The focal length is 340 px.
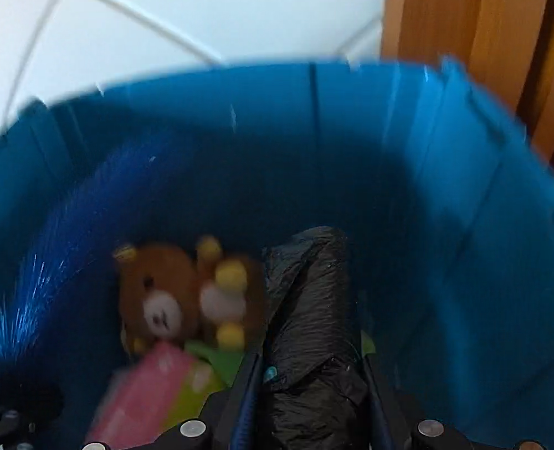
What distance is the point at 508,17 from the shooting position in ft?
1.04

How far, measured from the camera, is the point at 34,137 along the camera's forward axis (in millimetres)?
254

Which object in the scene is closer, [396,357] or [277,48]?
[396,357]

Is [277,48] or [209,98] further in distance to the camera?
[277,48]

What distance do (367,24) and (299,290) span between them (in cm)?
49.4

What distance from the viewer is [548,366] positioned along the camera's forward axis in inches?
4.12

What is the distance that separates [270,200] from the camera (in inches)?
13.98

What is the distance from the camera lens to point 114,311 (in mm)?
361

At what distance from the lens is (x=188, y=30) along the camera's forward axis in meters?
0.43

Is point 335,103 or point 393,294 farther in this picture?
point 393,294

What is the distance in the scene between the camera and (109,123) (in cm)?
30.3

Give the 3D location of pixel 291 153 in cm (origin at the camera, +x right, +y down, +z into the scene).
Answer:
(1.2, -6.8, 31.9)

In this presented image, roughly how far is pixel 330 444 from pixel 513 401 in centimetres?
11.5

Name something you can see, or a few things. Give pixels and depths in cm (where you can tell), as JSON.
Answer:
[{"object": "bottle brush", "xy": [59, 250]}, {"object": "bin", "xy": [485, 239], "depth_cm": 17.5}, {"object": "teddy bear", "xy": [186, 296], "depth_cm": 33.8}]

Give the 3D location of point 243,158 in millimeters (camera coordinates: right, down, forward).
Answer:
(-33, -64, 325)

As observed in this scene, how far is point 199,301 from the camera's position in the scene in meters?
0.34

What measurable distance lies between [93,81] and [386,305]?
52.8 cm

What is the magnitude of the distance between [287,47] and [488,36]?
0.959ft
